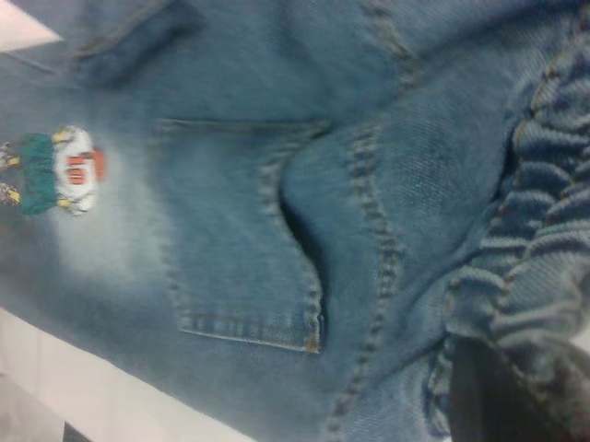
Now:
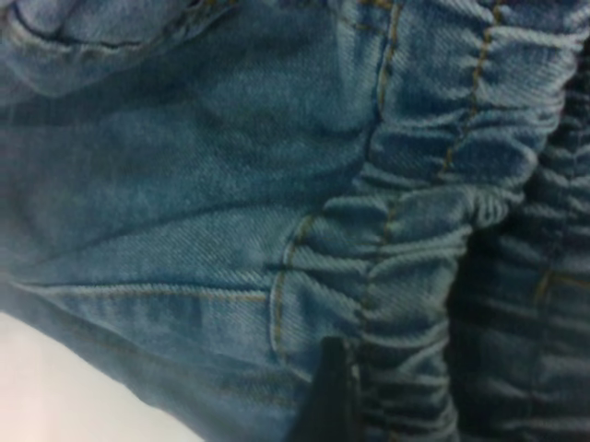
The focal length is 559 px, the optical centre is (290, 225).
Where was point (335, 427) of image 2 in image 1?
on the gripper
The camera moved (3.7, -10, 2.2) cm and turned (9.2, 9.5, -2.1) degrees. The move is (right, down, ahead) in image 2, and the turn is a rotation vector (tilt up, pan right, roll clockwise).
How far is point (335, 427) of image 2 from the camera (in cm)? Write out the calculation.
Same point in image 1: it moves with the camera, so can't triangulate
Depth by eye ≈ 8.9 cm
